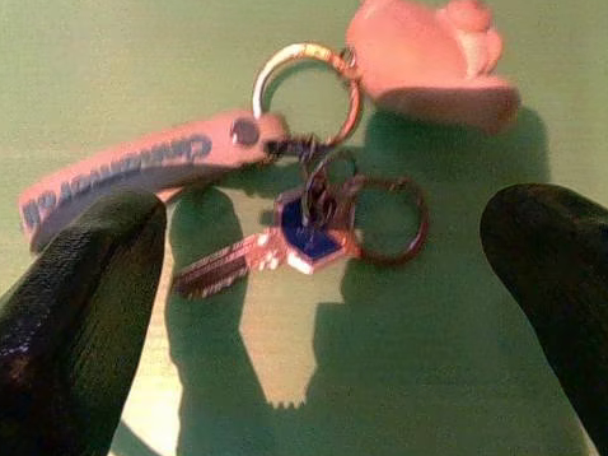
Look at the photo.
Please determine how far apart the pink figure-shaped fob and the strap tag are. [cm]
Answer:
6.6 cm
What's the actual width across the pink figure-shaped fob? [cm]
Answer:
3.3 cm
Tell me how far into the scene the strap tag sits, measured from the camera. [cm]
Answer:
11.1 cm
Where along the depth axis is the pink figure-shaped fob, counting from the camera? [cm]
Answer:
10.9 cm
